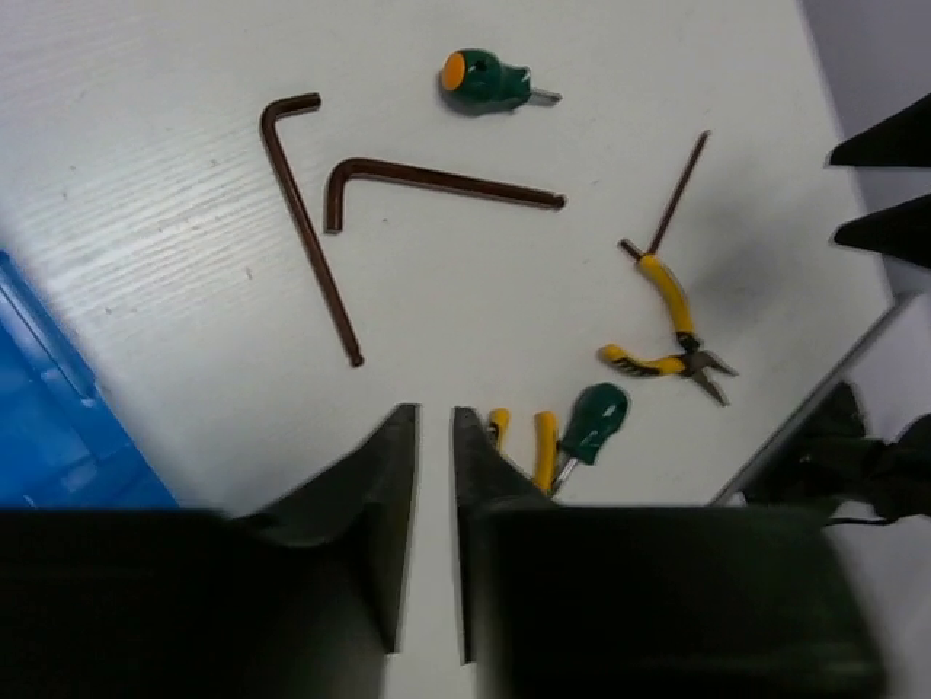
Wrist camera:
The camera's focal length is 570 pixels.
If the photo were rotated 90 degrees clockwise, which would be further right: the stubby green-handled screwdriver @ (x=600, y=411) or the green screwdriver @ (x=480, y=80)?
the green screwdriver

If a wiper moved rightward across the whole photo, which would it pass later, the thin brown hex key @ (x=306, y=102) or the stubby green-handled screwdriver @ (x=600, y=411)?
the stubby green-handled screwdriver

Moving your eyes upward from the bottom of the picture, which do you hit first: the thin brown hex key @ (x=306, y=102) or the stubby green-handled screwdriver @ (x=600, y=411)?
the stubby green-handled screwdriver

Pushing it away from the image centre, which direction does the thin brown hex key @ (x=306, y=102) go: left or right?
left

